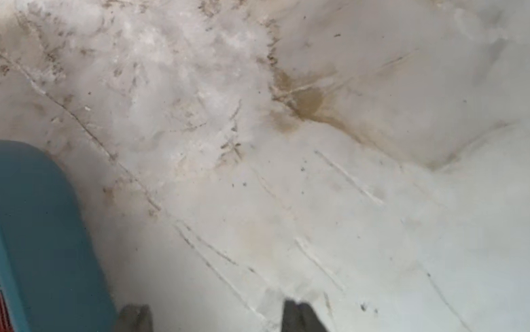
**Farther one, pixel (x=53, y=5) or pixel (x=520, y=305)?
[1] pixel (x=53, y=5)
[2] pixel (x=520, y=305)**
[1] pixel (x=53, y=5)

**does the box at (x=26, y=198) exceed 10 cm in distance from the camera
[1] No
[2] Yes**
[2] Yes

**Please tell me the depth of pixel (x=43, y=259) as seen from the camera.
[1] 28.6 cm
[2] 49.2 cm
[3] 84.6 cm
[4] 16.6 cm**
[4] 16.6 cm

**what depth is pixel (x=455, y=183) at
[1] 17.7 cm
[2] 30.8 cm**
[1] 17.7 cm

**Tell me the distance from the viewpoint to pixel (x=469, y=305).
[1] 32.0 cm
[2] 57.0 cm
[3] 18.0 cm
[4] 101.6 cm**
[3] 18.0 cm

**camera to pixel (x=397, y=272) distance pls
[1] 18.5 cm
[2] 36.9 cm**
[1] 18.5 cm

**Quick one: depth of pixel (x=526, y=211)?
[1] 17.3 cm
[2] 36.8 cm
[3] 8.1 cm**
[1] 17.3 cm

